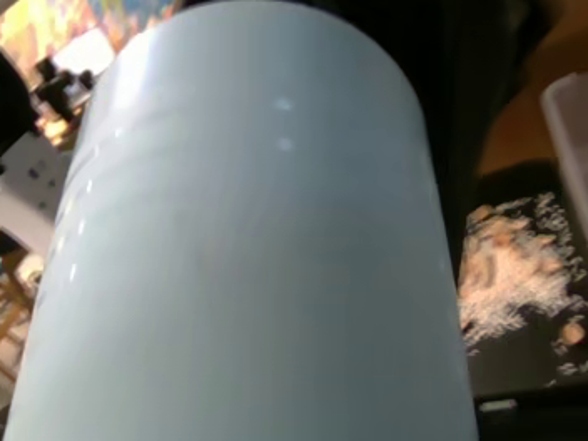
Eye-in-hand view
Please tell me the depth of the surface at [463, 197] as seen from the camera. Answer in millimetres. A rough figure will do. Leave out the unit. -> 122
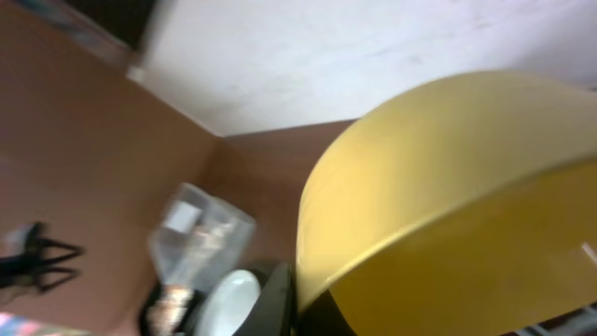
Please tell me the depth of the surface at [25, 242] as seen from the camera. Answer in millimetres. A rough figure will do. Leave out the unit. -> 598
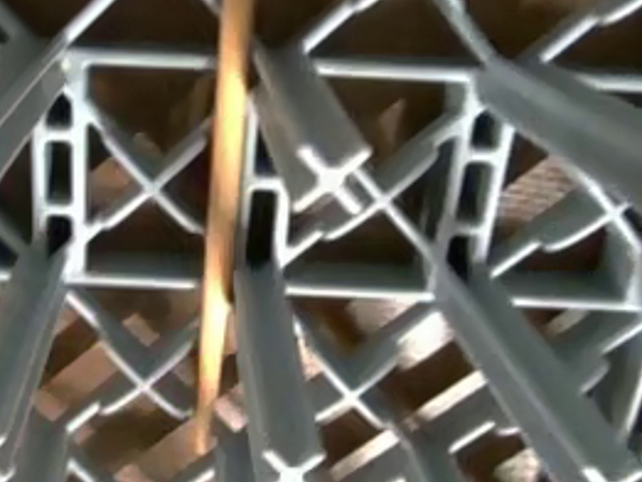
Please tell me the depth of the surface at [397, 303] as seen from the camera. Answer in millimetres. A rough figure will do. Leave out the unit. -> 222
